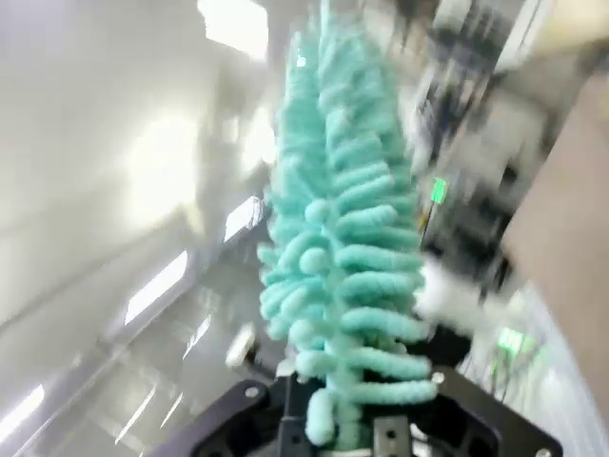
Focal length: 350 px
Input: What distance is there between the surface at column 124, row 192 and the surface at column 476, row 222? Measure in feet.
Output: 7.6
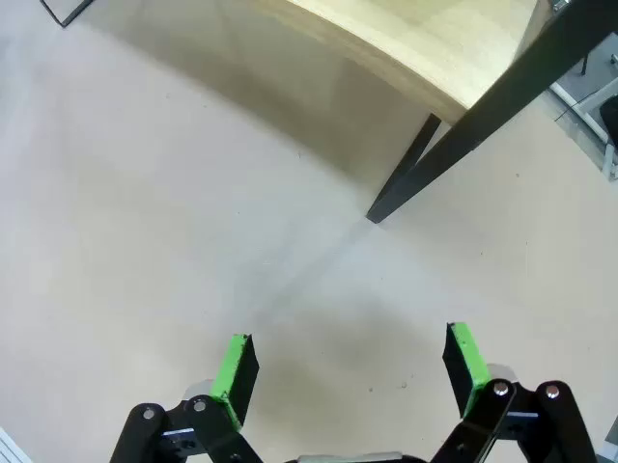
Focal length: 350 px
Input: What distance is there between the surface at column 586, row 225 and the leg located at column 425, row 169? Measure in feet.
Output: 0.7
